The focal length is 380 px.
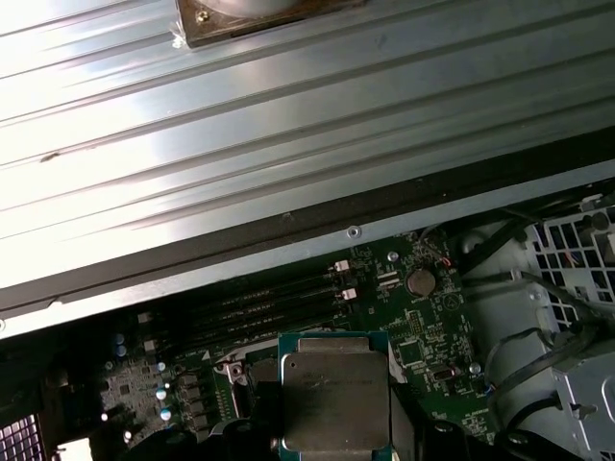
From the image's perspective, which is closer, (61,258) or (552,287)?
(552,287)

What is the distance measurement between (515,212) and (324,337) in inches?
8.17

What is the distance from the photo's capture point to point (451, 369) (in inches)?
10.63

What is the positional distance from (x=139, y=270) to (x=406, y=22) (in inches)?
11.35

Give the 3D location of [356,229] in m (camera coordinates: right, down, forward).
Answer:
(0.018, -0.002, 0.140)

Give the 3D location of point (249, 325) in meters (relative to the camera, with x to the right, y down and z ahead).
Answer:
(-0.043, 0.067, 0.284)

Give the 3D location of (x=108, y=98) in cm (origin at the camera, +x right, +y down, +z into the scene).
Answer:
(-16.5, -11.4, 31.1)

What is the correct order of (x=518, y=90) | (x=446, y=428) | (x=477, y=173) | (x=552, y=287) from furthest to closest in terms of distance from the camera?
1. (x=518, y=90)
2. (x=552, y=287)
3. (x=477, y=173)
4. (x=446, y=428)

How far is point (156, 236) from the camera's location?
299 mm

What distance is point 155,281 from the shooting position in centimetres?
14.0

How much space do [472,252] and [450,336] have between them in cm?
6.8

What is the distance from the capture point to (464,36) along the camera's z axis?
1.000 ft

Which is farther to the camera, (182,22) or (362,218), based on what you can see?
(182,22)

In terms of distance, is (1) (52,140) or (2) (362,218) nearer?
(2) (362,218)

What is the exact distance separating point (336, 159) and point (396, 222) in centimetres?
16.8

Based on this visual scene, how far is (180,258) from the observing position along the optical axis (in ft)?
0.467

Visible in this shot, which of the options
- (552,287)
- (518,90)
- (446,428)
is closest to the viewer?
(446,428)

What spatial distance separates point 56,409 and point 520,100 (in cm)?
41.6

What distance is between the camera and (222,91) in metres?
0.307

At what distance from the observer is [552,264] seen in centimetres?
27.1

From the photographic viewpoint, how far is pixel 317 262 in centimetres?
28.7

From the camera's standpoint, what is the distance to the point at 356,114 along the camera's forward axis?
302 mm

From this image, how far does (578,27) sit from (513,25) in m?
0.051
